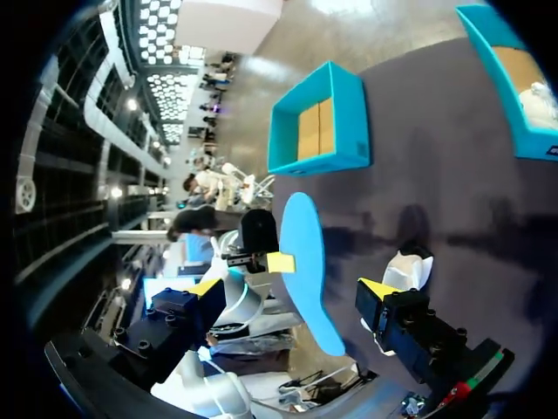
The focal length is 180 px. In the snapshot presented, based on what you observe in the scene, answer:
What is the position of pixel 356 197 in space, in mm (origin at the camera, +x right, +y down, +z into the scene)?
(190, -50, 515)

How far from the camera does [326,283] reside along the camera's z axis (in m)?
0.621

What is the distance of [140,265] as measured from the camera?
191.52 inches

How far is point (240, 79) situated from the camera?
183.45 inches

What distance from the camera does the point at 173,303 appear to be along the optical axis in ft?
0.195

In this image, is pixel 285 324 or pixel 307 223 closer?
pixel 307 223

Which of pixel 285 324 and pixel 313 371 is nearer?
pixel 285 324

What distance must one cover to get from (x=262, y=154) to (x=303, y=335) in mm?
2903

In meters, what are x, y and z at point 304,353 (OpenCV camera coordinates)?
(0.184, 1.898, 1.998)

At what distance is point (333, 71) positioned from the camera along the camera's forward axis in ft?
1.244

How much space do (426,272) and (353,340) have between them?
352 millimetres

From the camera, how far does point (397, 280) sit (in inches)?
12.09

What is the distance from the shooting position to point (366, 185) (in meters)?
0.480

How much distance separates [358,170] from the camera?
19.74 inches

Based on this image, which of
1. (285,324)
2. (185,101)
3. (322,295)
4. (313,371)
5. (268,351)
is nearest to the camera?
(322,295)

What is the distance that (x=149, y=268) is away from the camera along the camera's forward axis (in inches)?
197.08

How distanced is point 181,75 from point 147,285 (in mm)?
7410

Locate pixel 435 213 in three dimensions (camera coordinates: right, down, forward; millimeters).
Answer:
(316, -3, 312)

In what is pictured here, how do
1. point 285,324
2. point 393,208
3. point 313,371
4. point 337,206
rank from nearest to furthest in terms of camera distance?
point 393,208 < point 337,206 < point 285,324 < point 313,371

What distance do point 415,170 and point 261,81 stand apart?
415.1 cm

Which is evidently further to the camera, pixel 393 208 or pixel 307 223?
pixel 393 208

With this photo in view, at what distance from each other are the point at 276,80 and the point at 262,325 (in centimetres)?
363.9

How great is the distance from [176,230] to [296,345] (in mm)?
2250
